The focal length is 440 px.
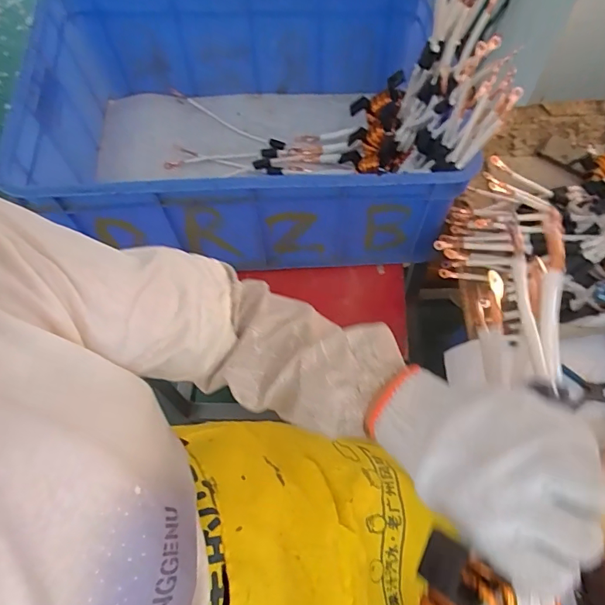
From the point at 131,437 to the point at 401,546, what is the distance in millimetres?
376

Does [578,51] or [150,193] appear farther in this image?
[578,51]

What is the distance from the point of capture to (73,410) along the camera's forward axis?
24.1cm

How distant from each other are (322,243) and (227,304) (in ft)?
1.268

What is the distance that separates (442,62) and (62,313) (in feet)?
2.108

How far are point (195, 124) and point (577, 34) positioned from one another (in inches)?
45.79

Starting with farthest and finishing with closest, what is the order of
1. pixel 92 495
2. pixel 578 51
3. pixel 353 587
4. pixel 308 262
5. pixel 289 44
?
1. pixel 578 51
2. pixel 289 44
3. pixel 308 262
4. pixel 353 587
5. pixel 92 495

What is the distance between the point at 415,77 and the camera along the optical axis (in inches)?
29.30

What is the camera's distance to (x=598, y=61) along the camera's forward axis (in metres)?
1.338

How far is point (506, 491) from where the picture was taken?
0.205 m

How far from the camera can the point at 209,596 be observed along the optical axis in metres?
0.332

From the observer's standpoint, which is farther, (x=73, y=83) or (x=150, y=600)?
(x=73, y=83)

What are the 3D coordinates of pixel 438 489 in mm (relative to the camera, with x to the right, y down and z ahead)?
(75, 104, 229)

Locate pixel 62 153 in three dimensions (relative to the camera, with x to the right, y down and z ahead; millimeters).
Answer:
(-366, -225, 755)

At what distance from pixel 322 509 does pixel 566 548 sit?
0.302 m

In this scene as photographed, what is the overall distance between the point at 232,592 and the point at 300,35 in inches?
33.85

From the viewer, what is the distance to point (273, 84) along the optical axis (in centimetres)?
92.8

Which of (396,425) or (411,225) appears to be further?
(411,225)

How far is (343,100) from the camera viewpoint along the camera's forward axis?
0.908 meters

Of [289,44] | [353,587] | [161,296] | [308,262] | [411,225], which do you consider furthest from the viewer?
[289,44]

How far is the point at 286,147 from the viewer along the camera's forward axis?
858 millimetres

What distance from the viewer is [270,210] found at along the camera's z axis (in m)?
0.639

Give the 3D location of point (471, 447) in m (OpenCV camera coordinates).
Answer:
(0.091, 0.078, 0.223)
